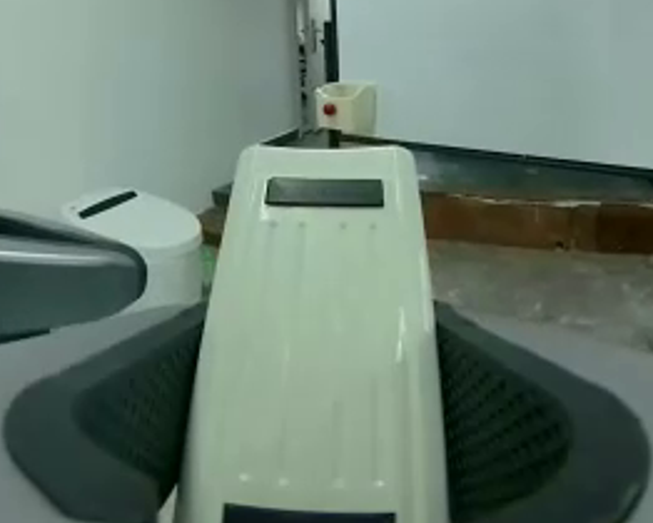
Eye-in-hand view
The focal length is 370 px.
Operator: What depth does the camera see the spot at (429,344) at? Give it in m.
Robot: 0.104
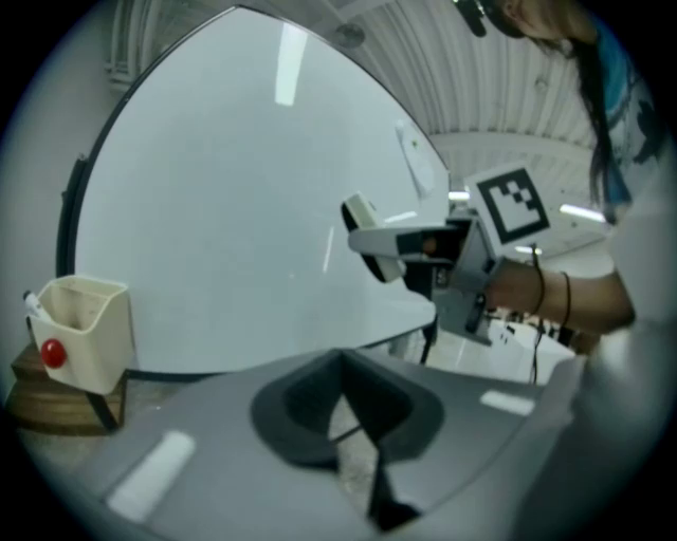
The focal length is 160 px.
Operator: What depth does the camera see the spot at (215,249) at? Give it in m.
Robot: 0.200
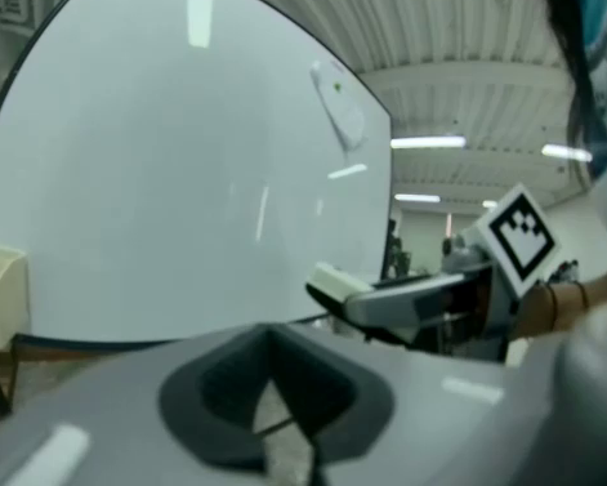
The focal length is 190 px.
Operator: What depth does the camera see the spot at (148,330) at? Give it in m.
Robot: 0.261
